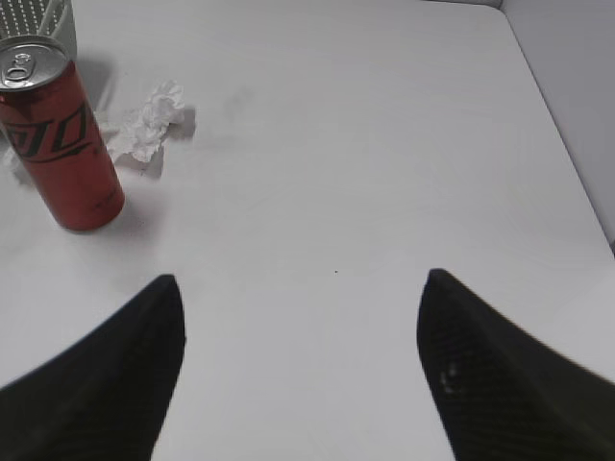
Give the horizontal offset in the image from the fingertips to the can. Report lengths in cm. Just the number. Count right as positive.
=> -15
The can: how far in front of the fingers, along the direction the hand points, in cm? Just the number.
=> 19
